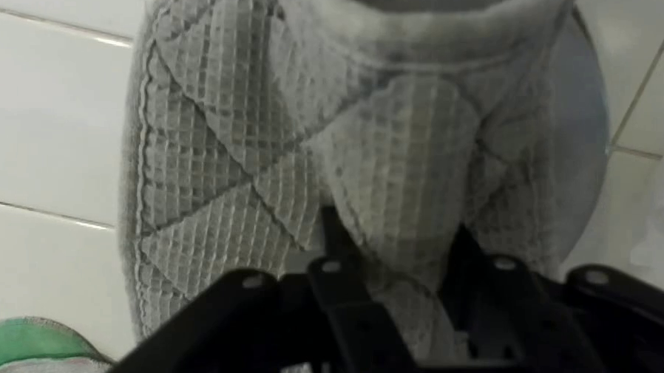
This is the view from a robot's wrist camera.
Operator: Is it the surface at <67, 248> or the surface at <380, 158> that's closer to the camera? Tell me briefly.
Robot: Looks like the surface at <380, 158>.
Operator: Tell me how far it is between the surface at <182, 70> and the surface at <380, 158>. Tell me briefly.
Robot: Best guess: 59 mm.
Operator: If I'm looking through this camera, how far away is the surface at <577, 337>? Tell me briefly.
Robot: The depth is 97 mm.
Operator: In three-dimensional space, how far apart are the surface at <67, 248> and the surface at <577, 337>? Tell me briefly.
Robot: Best guess: 294 mm.
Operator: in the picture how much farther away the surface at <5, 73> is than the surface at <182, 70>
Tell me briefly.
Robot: 123 mm.
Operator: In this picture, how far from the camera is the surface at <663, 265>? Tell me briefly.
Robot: About 308 mm from the camera.
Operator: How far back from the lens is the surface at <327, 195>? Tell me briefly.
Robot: The surface at <327, 195> sits about 154 mm away.
